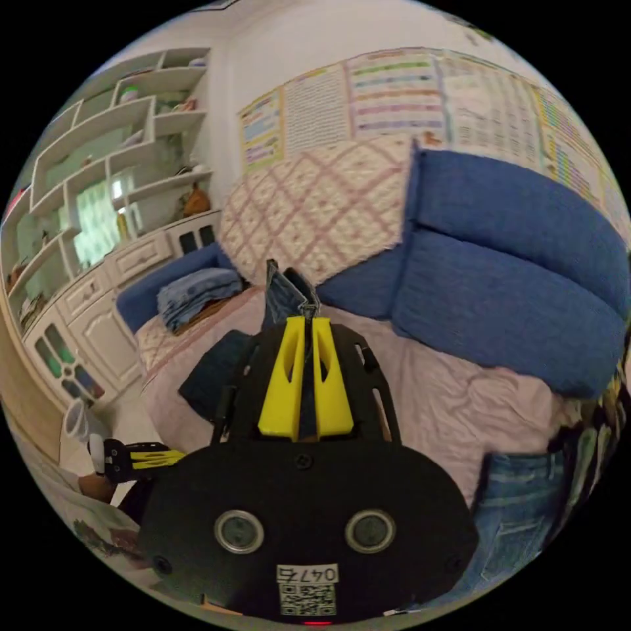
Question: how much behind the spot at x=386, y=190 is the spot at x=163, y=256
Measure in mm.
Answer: Approximately 689mm.

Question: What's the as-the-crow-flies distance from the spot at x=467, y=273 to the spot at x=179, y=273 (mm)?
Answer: Approximately 1621mm.

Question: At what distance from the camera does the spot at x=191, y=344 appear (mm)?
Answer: Approximately 781mm.

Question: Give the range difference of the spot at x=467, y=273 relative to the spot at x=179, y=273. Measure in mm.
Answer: Approximately -631mm.

